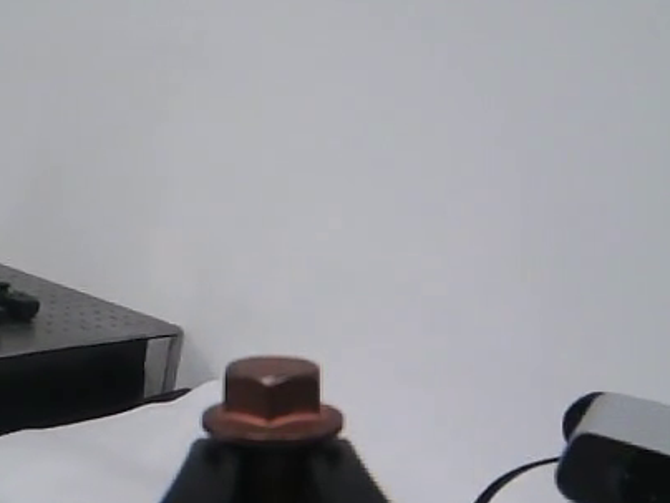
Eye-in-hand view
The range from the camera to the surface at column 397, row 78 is 32.9 in.
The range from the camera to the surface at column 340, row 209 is 34.0 in.
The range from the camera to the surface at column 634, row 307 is 29.4 in.
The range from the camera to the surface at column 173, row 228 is 37.7 in.
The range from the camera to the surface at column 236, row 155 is 36.1 in.
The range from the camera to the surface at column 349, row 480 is 3.9 in.
